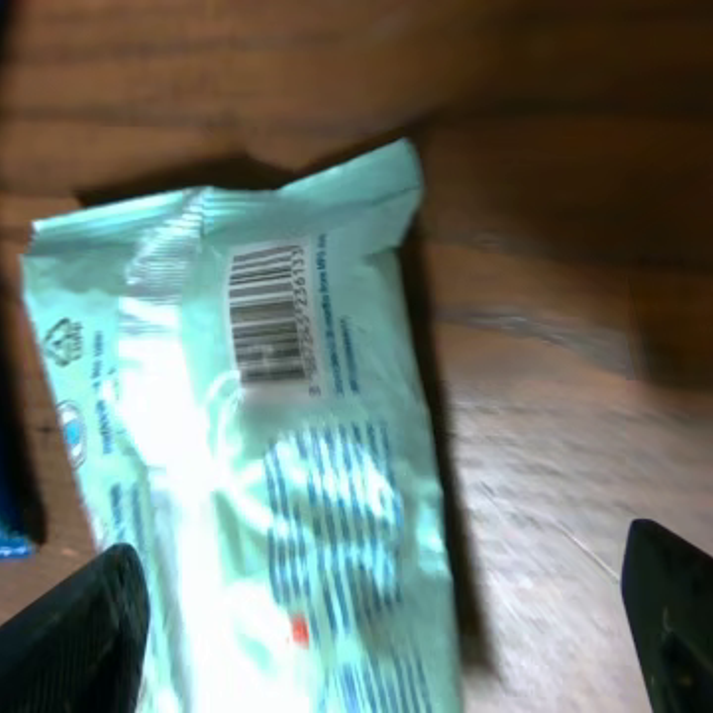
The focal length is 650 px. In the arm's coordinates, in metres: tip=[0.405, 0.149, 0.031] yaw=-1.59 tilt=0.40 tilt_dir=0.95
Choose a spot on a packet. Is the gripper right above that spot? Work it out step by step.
Packet: pixel (252, 456)
Spot straight below the gripper: (404, 529)
Gap right in the image: about -0.025 m
Gap up in the image: about 0.014 m
Image right, in the arm's axes = (cos(yaw), sin(yaw)) = (cos(-1.59), sin(-1.59)) = (-0.019, -1.000)
Image up, in the arm's axes = (-sin(yaw), cos(yaw)) = (1.000, -0.019)
Move = gap right * image right + gap up * image up = -0.025 * (-0.019, -1.000) + 0.014 * (1.000, -0.019) = (0.014, 0.025) m
Goal = tip + move = (0.405, 0.149) + (0.014, 0.025) = (0.419, 0.174) m
Distance to move = sqrt(0.014^2 + 0.025^2) = 0.029 m
Lined up (within 0.02 m)? 0.029 >= 0.02, so no
